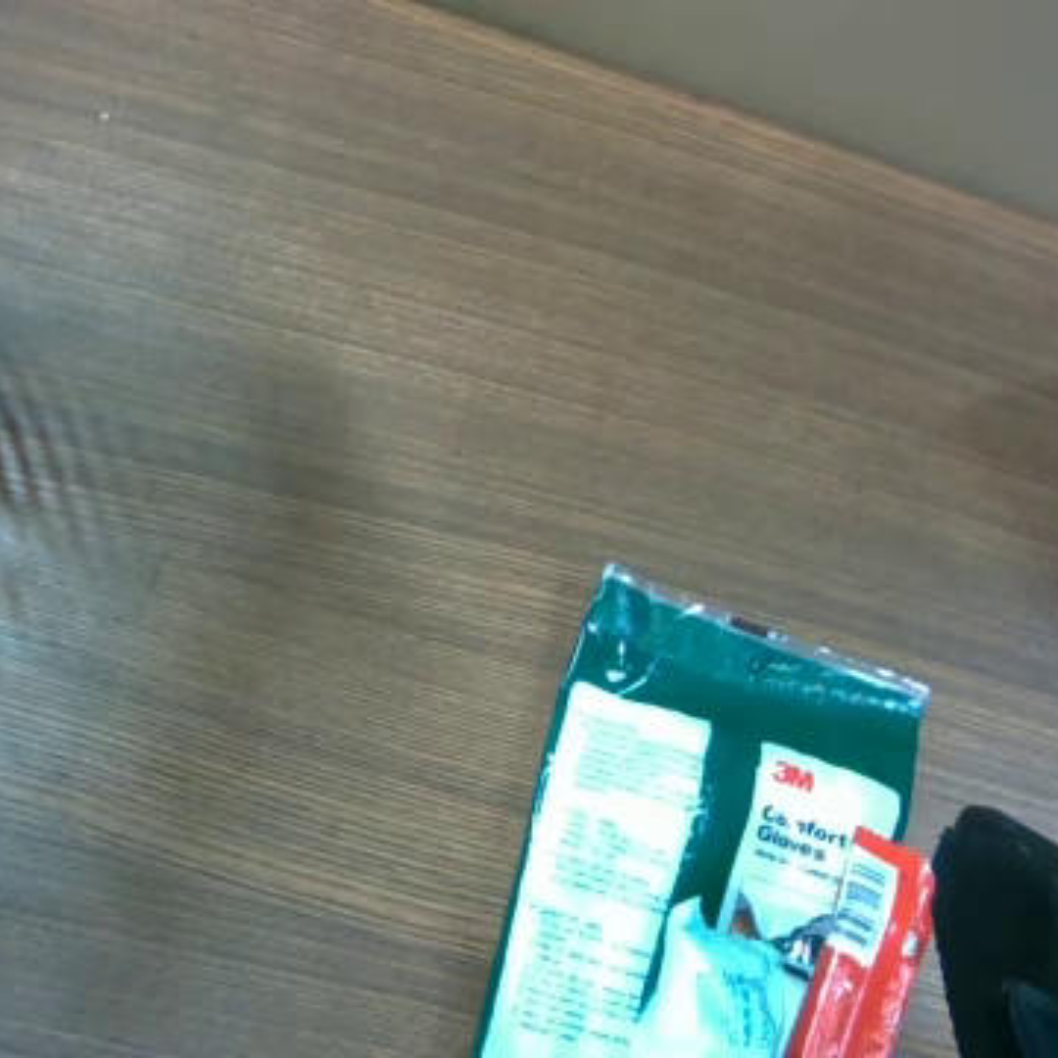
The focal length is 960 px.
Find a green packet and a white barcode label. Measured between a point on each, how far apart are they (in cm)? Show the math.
Green packet: at (736, 739), depth ≈ 34.4 cm
White barcode label: at (865, 897), depth ≈ 33.5 cm
Offset in the image plane ≈ 7.0 cm
Depth offset = 34.4 − 33.5 = 0.9 cm
Total distance = √(offset in the image plane² + depth offset²) = √(7.0² + 0.9²) = 7.1 cm
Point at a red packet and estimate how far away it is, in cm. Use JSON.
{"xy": [865, 965], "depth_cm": 32.8}
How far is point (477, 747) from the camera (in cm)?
34.4
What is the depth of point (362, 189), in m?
0.405
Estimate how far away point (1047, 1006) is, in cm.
7.1
